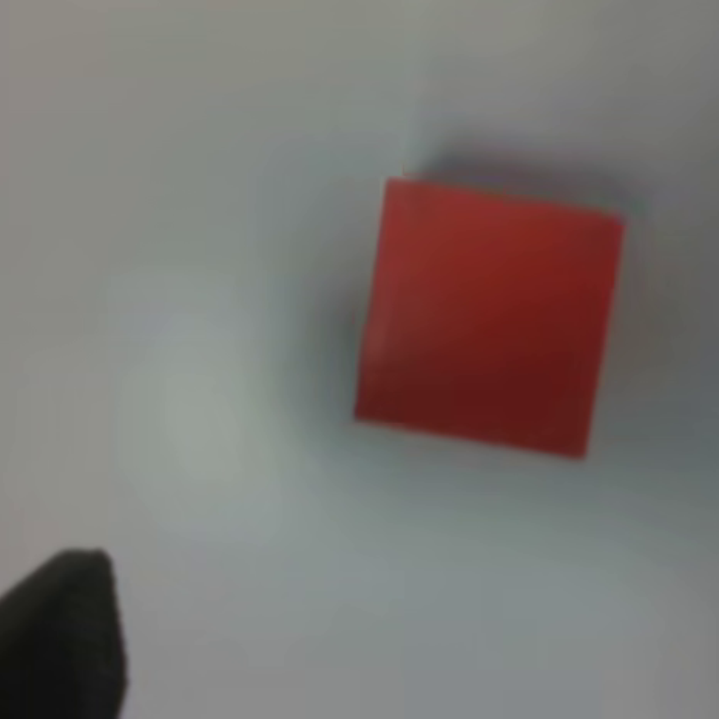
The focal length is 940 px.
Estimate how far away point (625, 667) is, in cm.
19.9
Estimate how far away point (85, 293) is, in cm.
19.6
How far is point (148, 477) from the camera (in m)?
0.20
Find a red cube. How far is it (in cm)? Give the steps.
Position in the image: (489, 318)
Endpoints: (466, 438), (507, 196)
Apparent span = √((507 − 466)² + (438 − 196)²) = 245 px
Physical span ≈ 4.0 cm
Depth = focal length × physical span / apparent span = 940 × 4.0 / 245 = 15.3 cm
